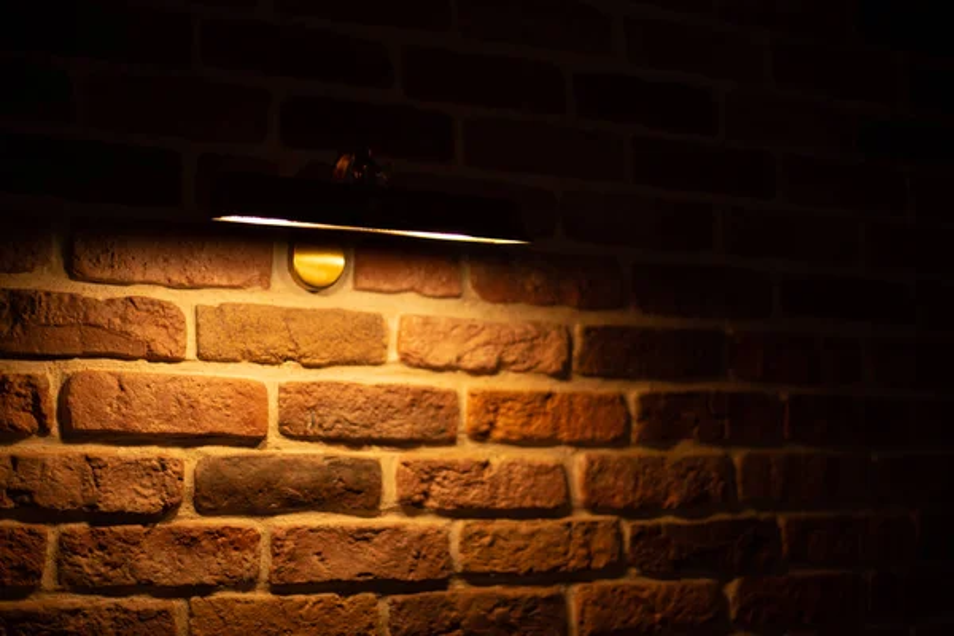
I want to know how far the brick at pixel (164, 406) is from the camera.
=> About 1.33m.
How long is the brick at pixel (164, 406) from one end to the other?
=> 0.20m end to end.
